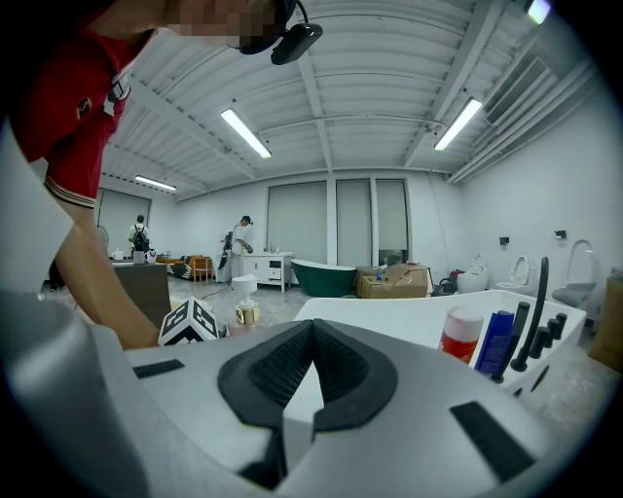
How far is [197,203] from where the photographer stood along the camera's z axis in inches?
168.59

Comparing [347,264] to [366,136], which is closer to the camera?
[366,136]

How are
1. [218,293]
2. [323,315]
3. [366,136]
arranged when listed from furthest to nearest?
[218,293]
[366,136]
[323,315]

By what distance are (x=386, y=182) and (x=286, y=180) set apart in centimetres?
255.5

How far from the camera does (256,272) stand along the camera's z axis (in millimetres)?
3241

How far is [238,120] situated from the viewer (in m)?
1.488

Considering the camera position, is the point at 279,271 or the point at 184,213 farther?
the point at 184,213

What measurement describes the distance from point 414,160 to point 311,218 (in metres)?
2.828

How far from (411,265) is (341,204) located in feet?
7.045

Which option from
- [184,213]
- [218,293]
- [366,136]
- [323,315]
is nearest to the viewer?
[323,315]

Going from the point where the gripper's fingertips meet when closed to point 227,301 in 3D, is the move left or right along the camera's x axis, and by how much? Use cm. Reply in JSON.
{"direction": "left", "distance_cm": 156.5}

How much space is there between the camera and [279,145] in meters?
2.603

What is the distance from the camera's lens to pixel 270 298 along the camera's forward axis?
2.722m

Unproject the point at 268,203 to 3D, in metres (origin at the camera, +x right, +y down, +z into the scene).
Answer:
(-1.194, -1.187, 3.798)

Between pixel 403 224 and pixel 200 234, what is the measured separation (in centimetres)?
598.3

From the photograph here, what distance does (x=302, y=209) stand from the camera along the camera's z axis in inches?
142.36

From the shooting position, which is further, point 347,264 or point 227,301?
point 347,264

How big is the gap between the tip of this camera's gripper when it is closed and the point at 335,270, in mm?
2597

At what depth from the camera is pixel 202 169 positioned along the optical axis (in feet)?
10.183

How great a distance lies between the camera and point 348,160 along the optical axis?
10.165 feet

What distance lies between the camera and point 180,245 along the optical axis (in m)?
4.406

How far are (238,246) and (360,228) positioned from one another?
2975 millimetres

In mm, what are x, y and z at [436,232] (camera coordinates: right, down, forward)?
(2878, -339, 2807)

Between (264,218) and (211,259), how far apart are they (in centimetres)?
213.3

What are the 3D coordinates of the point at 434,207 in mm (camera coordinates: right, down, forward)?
(2893, -946, 2830)

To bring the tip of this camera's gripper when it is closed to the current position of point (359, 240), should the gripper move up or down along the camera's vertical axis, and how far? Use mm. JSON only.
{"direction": "up", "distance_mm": 214}

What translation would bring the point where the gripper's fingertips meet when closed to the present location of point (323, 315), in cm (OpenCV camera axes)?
(7.5, 35.9, 73.3)
